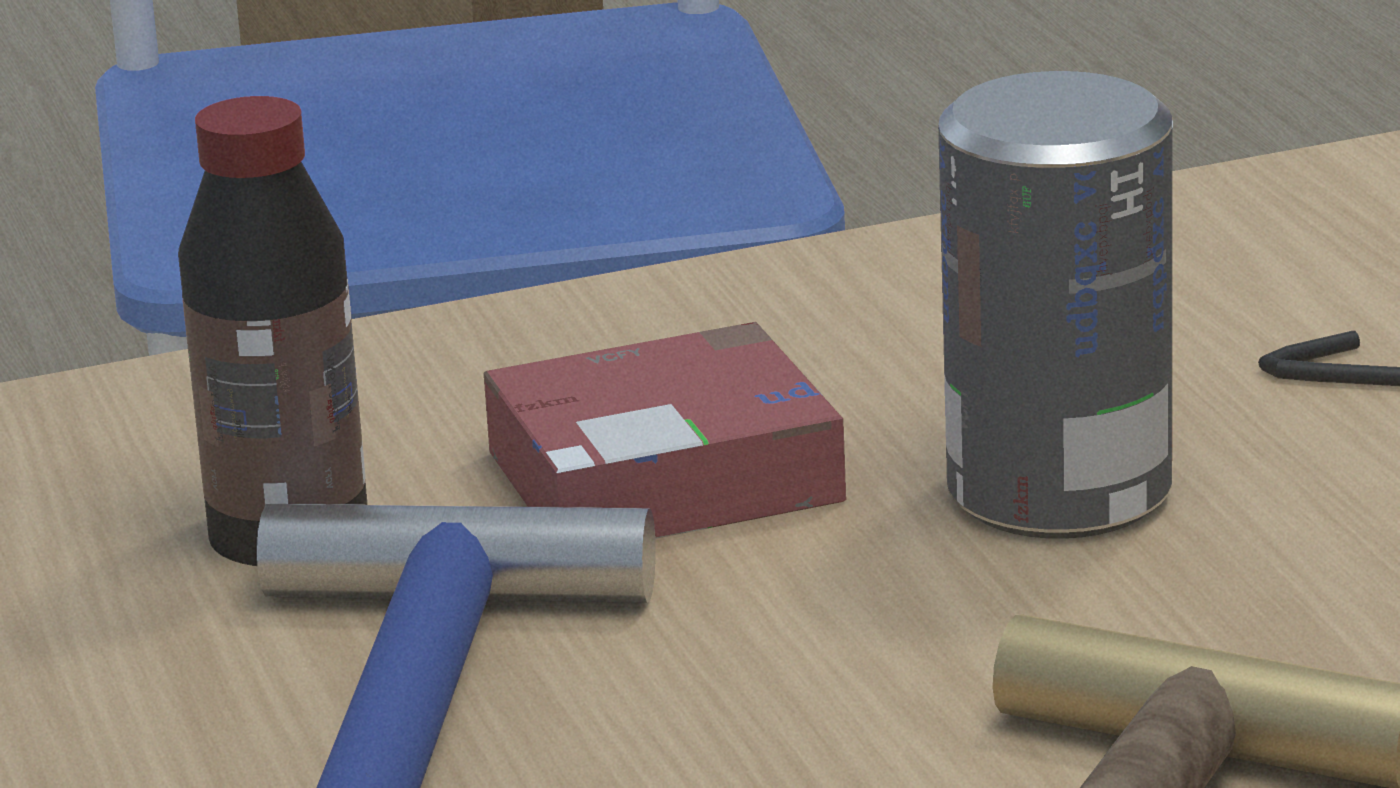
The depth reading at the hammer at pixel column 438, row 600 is 114 cm.
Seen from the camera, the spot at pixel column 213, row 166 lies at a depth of 118 cm.
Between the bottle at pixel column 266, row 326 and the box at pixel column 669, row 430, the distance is 12 cm.
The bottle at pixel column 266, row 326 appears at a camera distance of 118 cm.
